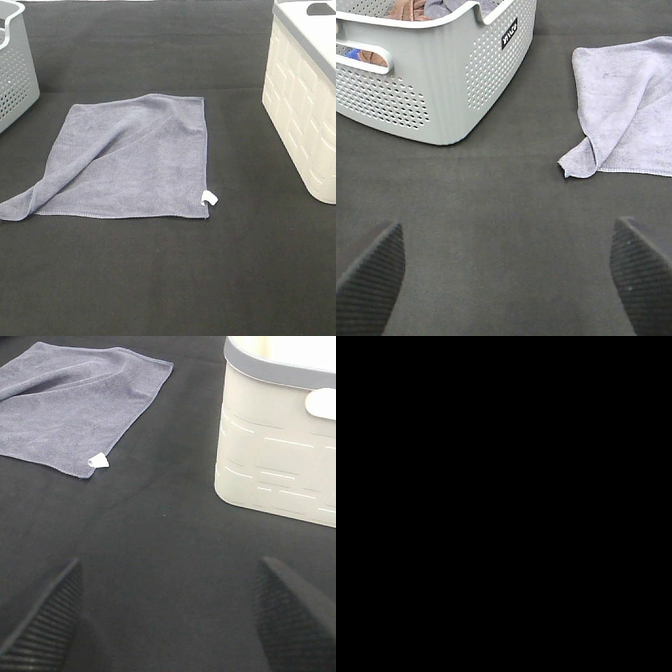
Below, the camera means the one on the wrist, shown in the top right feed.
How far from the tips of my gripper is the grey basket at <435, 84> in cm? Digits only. 30.7
